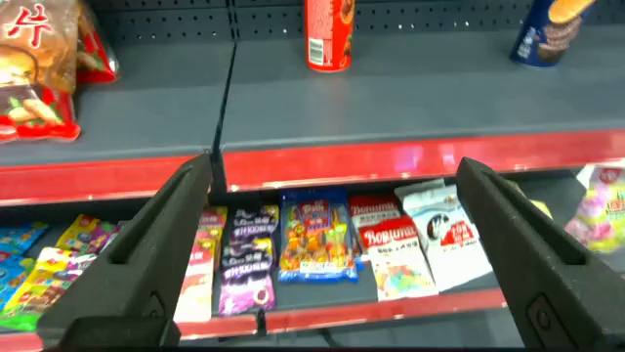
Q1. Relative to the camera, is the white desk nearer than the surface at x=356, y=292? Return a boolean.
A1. The camera can't see the white desk from here.

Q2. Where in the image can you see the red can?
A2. x=327, y=35

